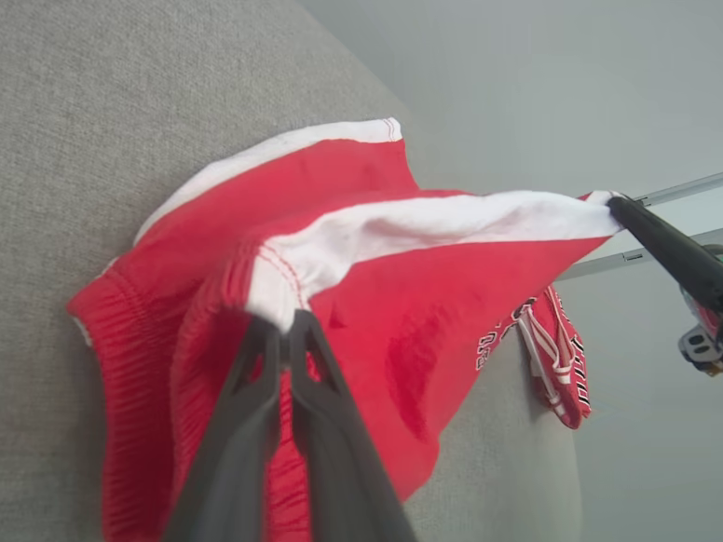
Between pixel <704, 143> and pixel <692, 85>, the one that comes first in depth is pixel <692, 85>.
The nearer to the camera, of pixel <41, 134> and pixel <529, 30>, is pixel <41, 134>.
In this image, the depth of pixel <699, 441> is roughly nine hundred two millimetres.
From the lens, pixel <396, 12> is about six hundred sixty-six millimetres away.
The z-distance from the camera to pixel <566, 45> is seven hundred fifty-eight millimetres.
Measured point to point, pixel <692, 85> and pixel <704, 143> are two hundred twenty-two millimetres apart.
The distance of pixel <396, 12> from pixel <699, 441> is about nine hundred sixteen millimetres.
